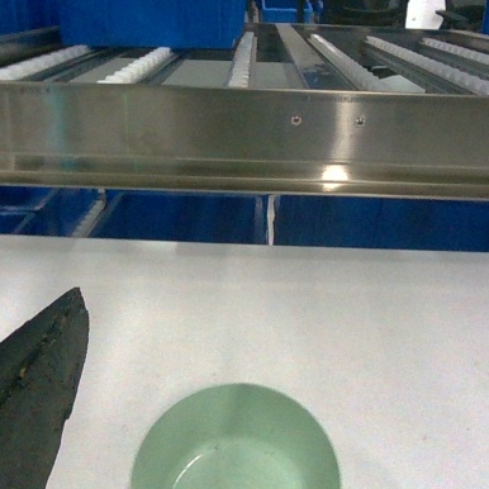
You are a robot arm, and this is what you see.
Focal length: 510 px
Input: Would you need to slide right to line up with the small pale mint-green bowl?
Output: no
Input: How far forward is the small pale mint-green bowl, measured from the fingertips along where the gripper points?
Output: around 140 millimetres
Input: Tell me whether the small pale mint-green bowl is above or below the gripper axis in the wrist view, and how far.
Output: down 254 millimetres
